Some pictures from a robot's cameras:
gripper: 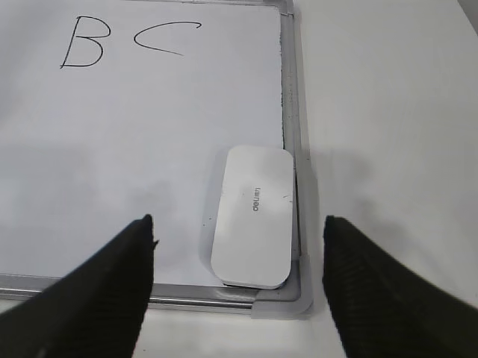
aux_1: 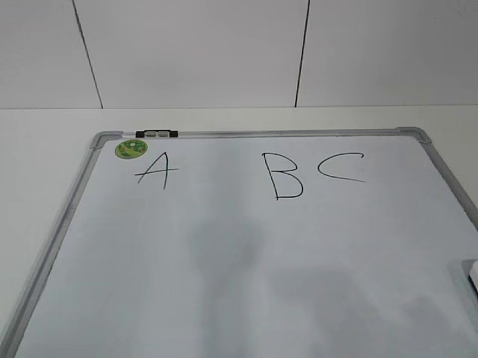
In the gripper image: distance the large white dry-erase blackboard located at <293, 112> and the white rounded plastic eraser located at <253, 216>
That's roughly 16.7 cm.

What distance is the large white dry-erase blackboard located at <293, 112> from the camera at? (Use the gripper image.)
Maybe 41.9 cm.

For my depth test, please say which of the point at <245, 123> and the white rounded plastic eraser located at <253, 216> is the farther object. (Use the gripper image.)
The more distant is the point at <245, 123>.

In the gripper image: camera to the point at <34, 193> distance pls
34.5 cm or so.

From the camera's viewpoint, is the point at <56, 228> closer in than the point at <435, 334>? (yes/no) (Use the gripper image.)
No.

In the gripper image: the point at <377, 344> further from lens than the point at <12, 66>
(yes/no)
No.

